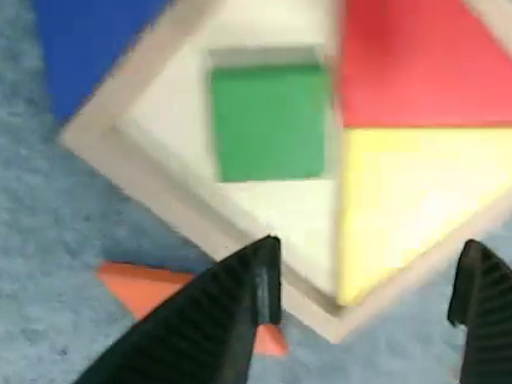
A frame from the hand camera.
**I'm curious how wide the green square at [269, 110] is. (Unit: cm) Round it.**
3

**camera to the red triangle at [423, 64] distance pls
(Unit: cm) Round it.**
16

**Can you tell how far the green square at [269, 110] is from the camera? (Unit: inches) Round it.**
6

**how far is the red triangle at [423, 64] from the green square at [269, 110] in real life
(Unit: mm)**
47

